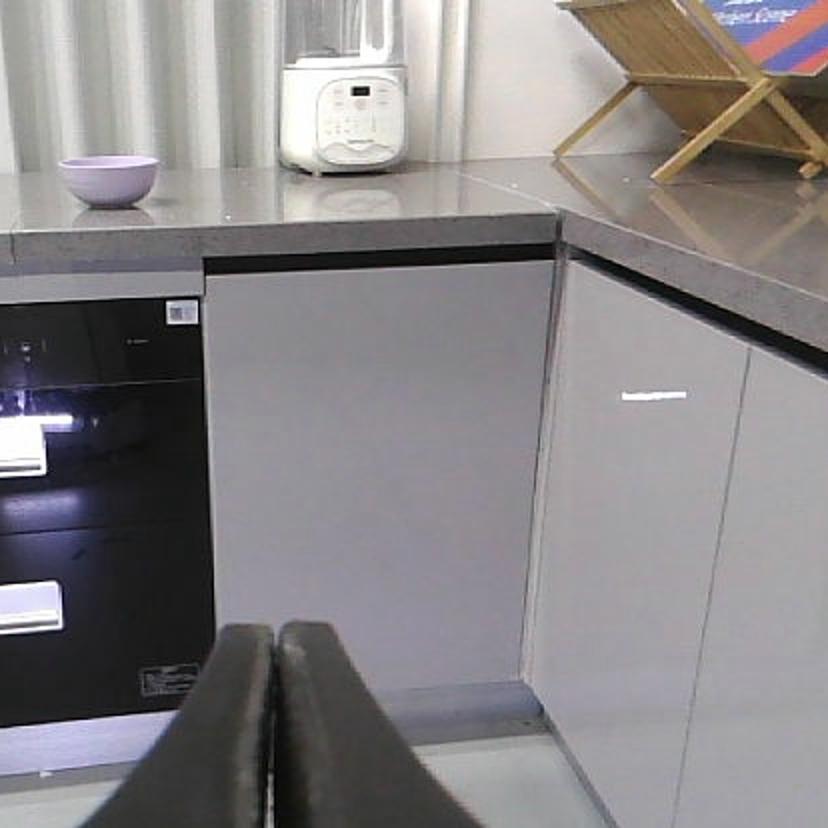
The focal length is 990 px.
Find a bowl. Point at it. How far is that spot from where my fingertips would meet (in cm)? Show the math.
Where the fingertips would meet: pixel (280, 695), depth ≈ 12.0 cm
Bowl: pixel (105, 181), depth ≈ 129.2 cm
Ahead = object depth − fingertip depth = 129.2 − 12.0 = 117.2 cm
Right of the fingertips ≈ -22.6 cm
Down from the fingertips ≈ -37.7 cm
Straight-line distance = √(ahead² + right² + down²) = √(117.2² + (-22.6)² + (-37.7)²) = 125.2 cm
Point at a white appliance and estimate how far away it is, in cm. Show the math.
Position in the image: (345, 111)
Edges: (281, 87), (405, 87)
Size in the image = 405 − 281 = 124 px
Actual size ≈ 20.4 cm
Depth = focal length × actual size / size in the image = 990 × 20.4 / 124 = 162.9 cm
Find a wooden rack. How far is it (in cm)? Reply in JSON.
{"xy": [669, 45], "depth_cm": 150.7}
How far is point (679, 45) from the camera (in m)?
1.47
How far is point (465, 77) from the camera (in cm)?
178.7
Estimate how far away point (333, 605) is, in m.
1.45
